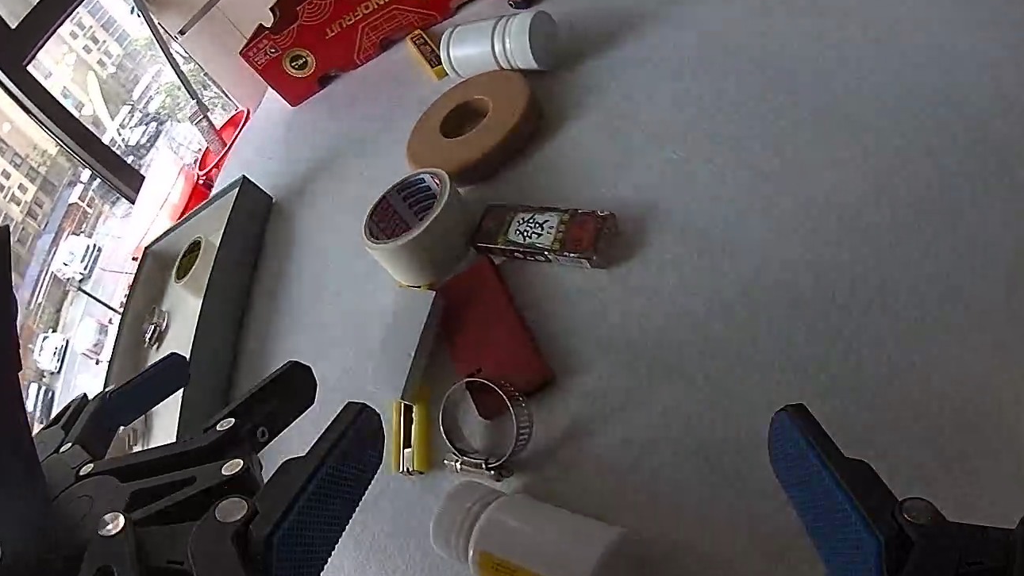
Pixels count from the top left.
If an editor dragged the two together until they overlapped, respecting occlusion by depth, which of the white bottle located at (563, 562) or the white tape roll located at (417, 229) would stay fully visible? the white bottle
If a background remover erased everything farther away than the nearer of the white tape roll and the white bottle located at (563, 562), would the white tape roll be erased? yes
